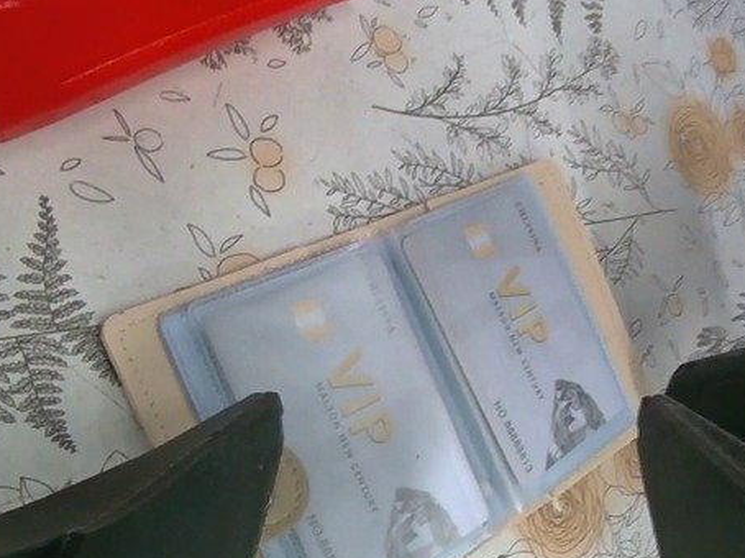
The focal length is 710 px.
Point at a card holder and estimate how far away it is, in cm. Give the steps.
Pixel: (430, 335)
Opposite edges: (324, 241), (463, 555)
Size in pixels = √((463 − 324)² + (555 − 241)²) = 343 px
Physical size ≈ 10.0 cm
Depth = focal length × physical size / size in pixels = 710 × 10.0 / 343 = 20.7 cm
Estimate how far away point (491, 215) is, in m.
0.233
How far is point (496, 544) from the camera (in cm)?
22.4
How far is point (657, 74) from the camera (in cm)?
30.6
